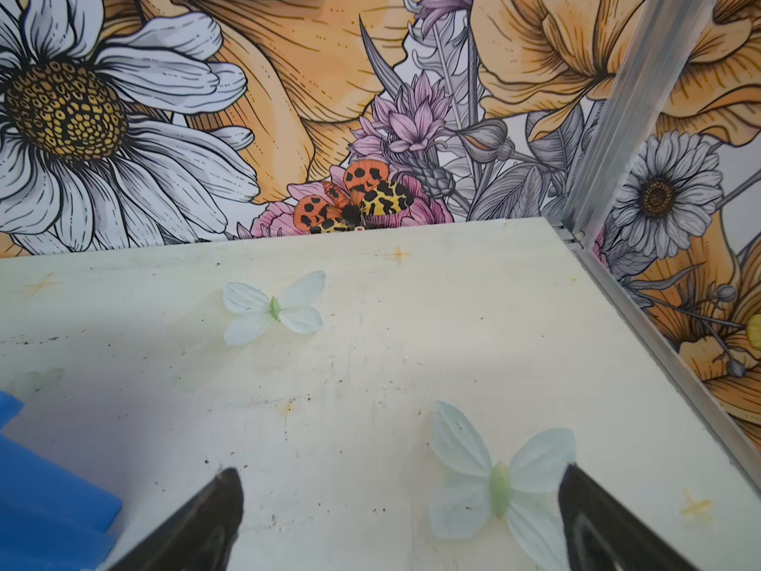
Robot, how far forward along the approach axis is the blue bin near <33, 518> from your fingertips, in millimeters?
25 millimeters

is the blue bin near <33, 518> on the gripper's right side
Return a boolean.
false

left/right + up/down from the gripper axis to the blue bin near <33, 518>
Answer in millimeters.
172 millimeters left, then 65 millimeters down

